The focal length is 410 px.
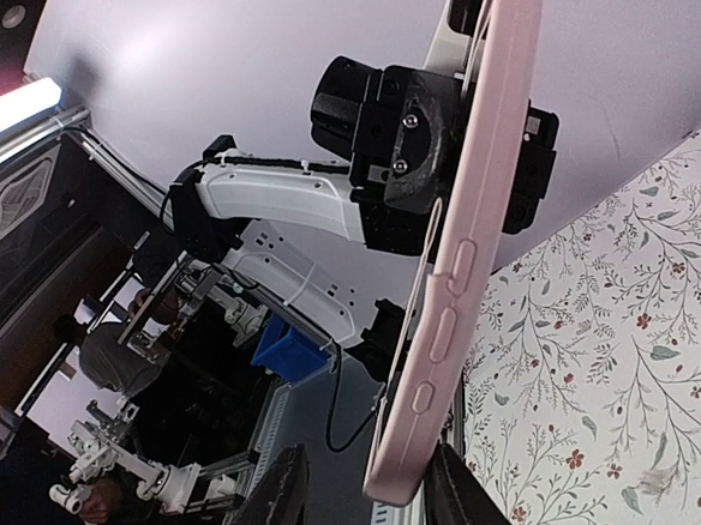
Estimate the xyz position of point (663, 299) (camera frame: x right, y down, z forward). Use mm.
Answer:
(335, 41, 349)

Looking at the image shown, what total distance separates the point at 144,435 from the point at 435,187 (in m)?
3.44

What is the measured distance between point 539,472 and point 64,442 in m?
3.36

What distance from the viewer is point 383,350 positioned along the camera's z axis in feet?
1.62

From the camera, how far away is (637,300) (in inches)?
14.93

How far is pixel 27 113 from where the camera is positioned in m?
0.49

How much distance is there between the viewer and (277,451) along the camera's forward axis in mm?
774

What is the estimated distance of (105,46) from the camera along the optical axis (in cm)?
56.1

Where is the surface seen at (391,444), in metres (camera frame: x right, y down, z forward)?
(0.009, 0.040, 0.085)

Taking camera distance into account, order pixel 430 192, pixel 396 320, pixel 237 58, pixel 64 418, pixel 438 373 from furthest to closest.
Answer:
pixel 64 418 > pixel 237 58 > pixel 396 320 > pixel 430 192 > pixel 438 373

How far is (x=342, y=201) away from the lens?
13.16 inches

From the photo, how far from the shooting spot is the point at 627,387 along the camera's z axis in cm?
32.7

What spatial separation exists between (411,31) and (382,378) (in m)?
0.48

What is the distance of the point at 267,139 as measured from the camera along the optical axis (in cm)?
63.4

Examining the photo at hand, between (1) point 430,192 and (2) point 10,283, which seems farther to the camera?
(2) point 10,283

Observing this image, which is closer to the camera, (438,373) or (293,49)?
(438,373)

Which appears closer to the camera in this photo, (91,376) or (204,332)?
(91,376)

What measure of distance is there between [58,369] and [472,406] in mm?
3488

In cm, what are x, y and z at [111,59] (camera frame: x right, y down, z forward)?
(-42.6, -35.6, 57.7)

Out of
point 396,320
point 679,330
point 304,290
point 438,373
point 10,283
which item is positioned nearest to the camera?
point 438,373

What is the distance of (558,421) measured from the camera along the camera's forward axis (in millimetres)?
369

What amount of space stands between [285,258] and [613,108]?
0.53m

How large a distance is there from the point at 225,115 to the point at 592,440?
0.67 meters
